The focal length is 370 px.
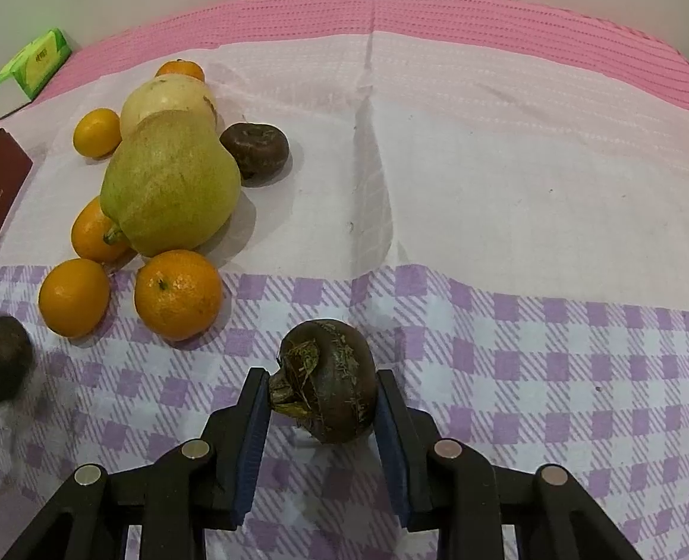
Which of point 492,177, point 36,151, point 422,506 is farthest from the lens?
point 36,151

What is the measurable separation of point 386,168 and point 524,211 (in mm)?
74

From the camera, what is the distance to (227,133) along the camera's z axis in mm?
172

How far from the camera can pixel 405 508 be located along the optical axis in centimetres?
6.7

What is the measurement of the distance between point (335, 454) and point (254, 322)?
0.211 ft

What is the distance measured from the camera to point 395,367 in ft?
0.405

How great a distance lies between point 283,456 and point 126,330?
0.096 m

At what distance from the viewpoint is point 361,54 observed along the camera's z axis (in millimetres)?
245

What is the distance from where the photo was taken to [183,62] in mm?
214

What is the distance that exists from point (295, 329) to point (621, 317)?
6.05 inches

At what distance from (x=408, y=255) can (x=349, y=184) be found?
0.059m

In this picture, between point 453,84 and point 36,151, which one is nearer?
point 453,84

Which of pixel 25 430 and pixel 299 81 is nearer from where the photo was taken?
pixel 25 430

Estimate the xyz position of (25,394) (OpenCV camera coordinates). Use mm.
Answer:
(-171, 62, 135)

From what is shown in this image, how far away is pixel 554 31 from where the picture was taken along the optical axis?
0.896ft

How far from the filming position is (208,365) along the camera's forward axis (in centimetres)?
14.4

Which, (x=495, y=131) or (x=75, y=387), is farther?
(x=495, y=131)

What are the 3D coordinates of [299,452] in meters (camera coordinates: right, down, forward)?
(-0.016, 0.064, 0.126)

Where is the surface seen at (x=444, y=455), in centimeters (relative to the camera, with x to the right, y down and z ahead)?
(2.4, 4.0, 7.5)

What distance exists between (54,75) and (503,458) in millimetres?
637

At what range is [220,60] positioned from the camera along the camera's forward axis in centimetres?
26.2

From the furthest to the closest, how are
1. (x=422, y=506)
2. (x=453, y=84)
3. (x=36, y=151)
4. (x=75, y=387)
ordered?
(x=36, y=151), (x=453, y=84), (x=75, y=387), (x=422, y=506)

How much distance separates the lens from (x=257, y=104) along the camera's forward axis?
223 mm
